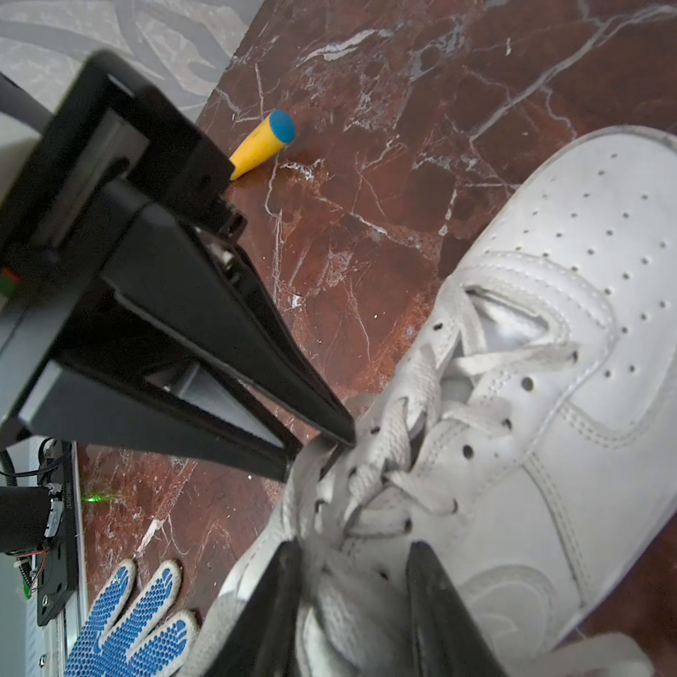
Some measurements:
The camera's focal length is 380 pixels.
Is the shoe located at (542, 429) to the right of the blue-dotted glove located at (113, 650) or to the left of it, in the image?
right
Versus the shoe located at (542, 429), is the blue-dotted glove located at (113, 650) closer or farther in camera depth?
farther
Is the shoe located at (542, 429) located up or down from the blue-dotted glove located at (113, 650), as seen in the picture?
up
